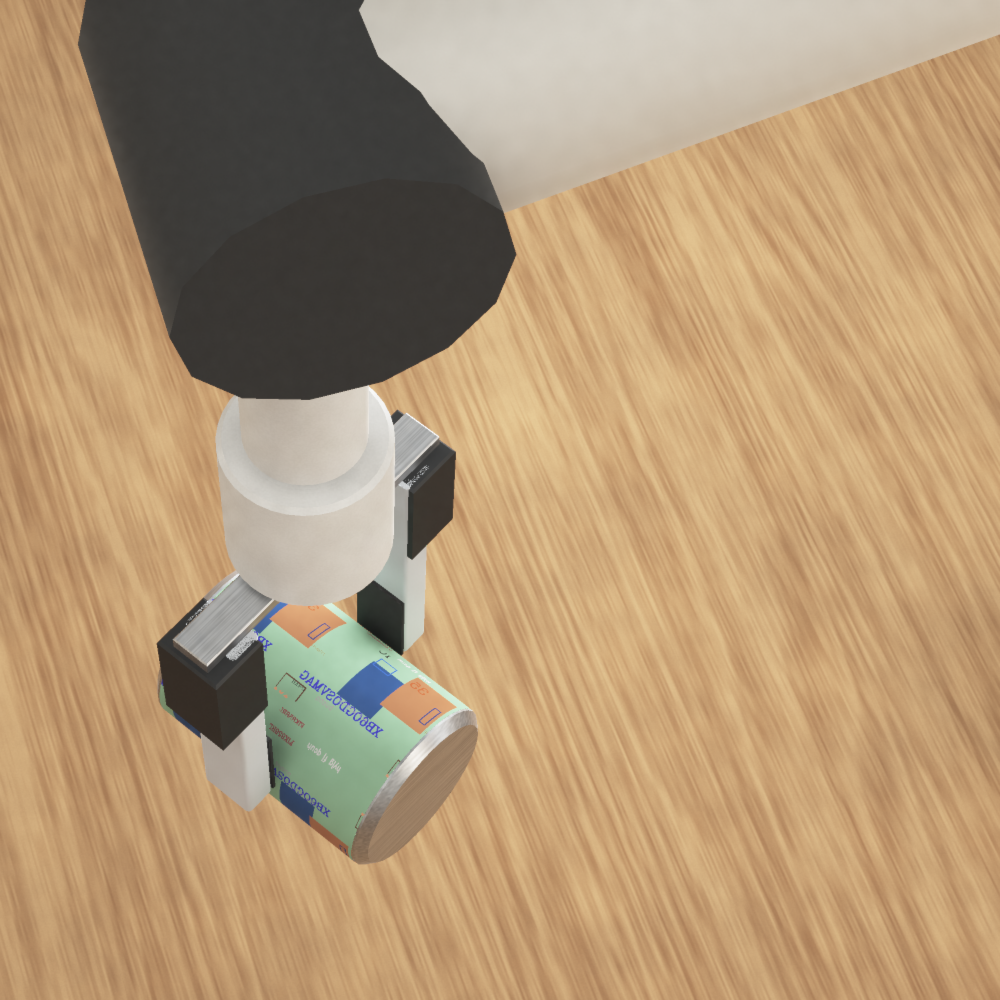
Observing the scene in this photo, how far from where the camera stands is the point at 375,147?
64.0 cm

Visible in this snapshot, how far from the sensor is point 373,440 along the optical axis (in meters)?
0.82

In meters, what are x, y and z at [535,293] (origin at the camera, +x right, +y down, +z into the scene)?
(0.020, -0.119, 1.454)

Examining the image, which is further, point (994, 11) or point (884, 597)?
point (884, 597)

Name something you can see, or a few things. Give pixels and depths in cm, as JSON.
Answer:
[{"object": "can", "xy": [354, 730], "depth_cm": 95.3}]

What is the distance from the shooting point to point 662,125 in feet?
2.23

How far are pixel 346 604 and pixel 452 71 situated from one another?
711mm

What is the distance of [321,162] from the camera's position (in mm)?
636

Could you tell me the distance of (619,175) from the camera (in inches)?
59.03

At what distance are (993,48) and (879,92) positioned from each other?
0.270 feet

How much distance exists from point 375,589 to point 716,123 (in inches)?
13.17

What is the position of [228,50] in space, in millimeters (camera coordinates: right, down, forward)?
(-71, -117, 656)

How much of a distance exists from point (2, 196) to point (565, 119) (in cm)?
86.8

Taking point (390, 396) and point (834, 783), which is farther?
point (390, 396)

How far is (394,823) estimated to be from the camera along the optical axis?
3.184 feet

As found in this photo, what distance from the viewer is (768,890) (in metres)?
1.27

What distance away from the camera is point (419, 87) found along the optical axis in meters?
0.66

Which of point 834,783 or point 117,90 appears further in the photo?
point 834,783
